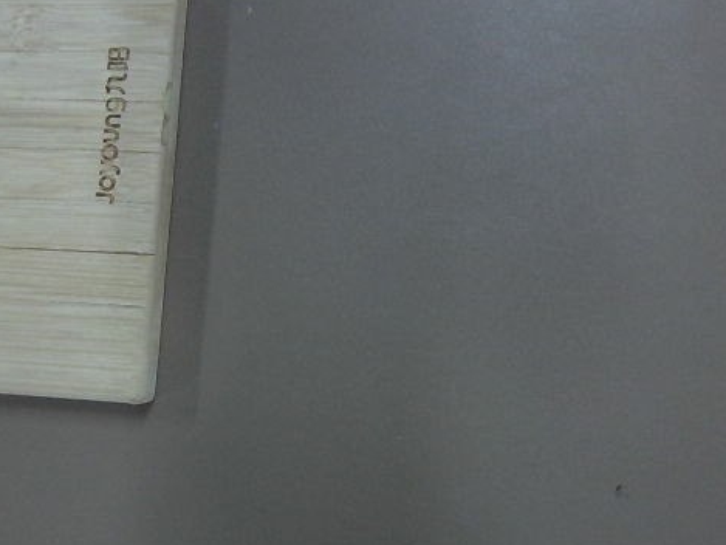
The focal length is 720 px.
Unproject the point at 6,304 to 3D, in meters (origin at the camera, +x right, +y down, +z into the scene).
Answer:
(-0.157, 0.014, 0.309)

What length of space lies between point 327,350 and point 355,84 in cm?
12.0

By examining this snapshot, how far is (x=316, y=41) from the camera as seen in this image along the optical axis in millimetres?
328

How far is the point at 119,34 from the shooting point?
31.8 centimetres

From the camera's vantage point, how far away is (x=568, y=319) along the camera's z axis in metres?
0.30

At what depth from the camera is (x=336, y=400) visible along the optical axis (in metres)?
0.31

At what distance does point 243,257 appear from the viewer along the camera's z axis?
319 millimetres

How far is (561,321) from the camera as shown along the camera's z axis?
1.001 feet

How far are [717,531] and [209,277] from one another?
0.775 feet

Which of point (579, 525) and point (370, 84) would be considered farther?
point (370, 84)

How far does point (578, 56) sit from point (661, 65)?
1.37 inches

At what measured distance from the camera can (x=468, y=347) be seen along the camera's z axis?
0.31 metres

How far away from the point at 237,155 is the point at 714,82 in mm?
208

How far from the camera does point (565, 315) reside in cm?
30.5

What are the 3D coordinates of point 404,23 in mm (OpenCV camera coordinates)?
(19, -111, 325)

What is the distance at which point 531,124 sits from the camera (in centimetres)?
31.5

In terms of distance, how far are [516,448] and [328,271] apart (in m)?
0.11

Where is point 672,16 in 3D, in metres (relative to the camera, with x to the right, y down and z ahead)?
(0.133, -0.110, 0.315)

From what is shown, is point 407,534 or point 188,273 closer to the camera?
point 407,534

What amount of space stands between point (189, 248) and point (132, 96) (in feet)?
0.23
